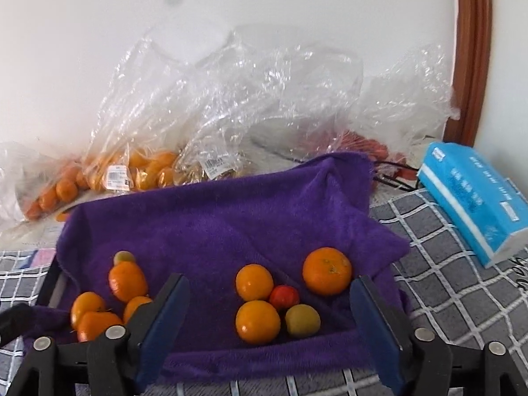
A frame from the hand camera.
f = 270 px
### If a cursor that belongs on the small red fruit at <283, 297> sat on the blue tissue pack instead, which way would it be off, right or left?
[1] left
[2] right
2

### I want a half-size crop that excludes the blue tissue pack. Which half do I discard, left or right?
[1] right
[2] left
1

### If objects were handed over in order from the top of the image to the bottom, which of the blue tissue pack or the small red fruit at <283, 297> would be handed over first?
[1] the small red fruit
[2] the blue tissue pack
2

